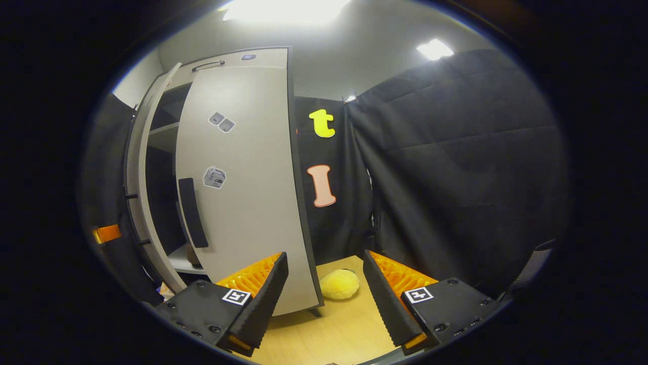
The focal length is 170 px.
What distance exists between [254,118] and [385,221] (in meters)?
1.03

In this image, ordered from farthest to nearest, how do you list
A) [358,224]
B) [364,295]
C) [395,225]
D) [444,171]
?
1. [358,224]
2. [395,225]
3. [444,171]
4. [364,295]

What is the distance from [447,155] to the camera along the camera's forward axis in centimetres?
56.4

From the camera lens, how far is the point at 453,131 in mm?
503

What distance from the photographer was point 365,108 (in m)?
1.00

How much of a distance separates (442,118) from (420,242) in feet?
2.39

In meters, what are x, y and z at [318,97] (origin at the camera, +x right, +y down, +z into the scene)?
(-0.051, -0.798, 1.091)

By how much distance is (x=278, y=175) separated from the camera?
297 mm

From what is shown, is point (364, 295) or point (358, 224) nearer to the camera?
point (364, 295)

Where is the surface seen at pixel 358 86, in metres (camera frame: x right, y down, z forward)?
(0.282, -0.932, 1.076)

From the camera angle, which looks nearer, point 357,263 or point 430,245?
point 430,245

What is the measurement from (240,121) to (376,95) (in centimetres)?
98.7

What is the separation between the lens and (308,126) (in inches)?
40.45

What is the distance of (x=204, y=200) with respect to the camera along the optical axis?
0.22 meters

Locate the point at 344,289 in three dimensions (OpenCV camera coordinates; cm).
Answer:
(7.4, 43.2, 48.1)

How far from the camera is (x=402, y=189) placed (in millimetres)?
852

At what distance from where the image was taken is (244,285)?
7.8 centimetres

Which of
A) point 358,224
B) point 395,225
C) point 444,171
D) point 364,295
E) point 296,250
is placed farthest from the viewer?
point 358,224

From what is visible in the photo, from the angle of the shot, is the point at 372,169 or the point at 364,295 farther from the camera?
the point at 372,169

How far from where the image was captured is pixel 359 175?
111.2 cm

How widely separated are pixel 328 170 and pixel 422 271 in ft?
3.14

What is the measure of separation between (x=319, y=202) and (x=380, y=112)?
76.9 cm

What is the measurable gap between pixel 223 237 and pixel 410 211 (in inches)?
34.54
